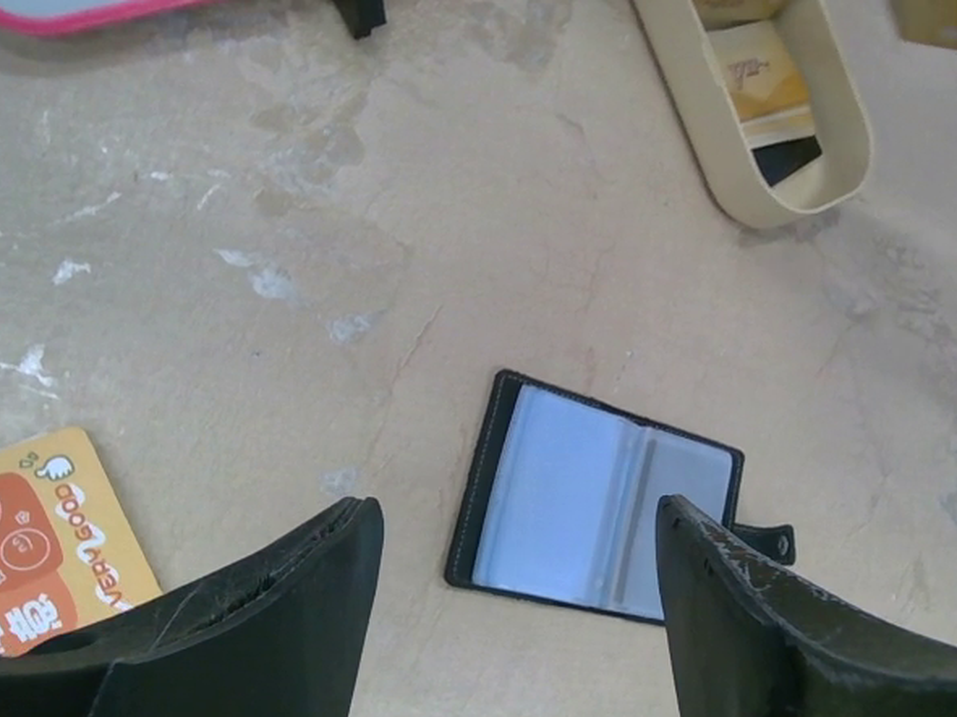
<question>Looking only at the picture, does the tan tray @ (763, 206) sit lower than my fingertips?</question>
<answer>no</answer>
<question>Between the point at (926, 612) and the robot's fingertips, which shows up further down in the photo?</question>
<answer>the point at (926, 612)</answer>
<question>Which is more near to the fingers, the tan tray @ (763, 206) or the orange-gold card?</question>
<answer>orange-gold card</answer>
